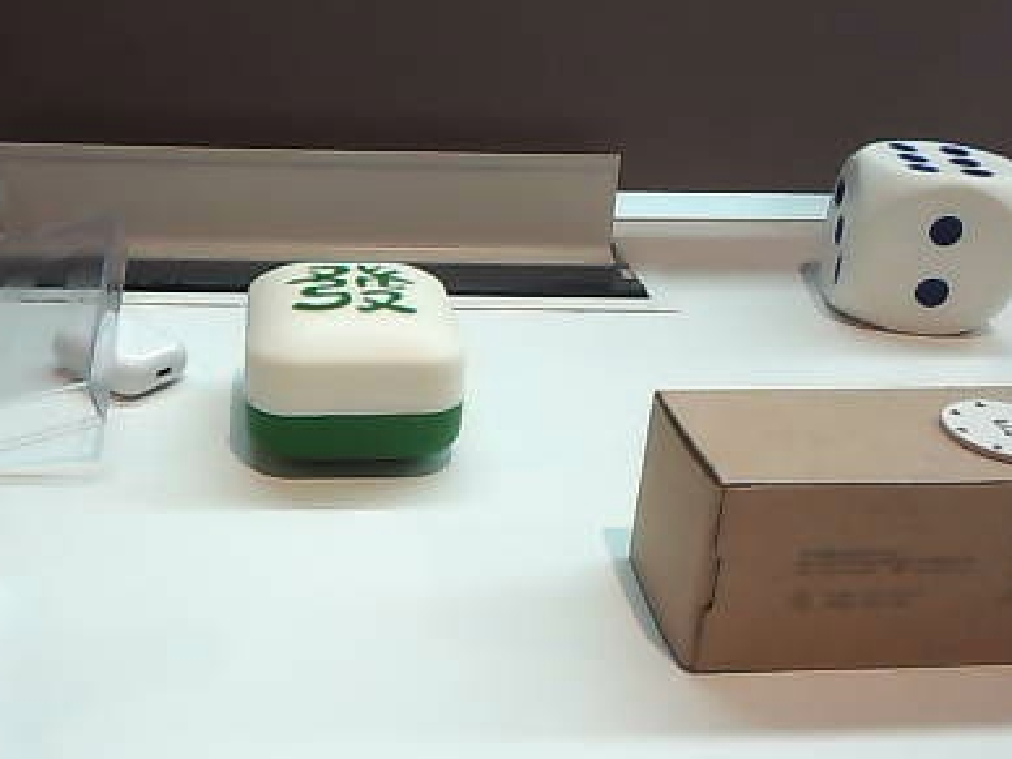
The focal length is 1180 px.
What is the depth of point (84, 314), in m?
0.593
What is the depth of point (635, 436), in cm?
50.6
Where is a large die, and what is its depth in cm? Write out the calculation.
Position in the image: (927, 215)
Endpoints: (912, 332), (942, 142)
Size in pixels = √((942 − 912)² + (332 − 142)²) = 192 px
Real size ≈ 10.4 cm
Distance from the camera = focal length × real size ÷ size in pixels = 1180 × 10.4 ÷ 192 = 63.9 cm
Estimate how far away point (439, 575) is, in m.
0.411
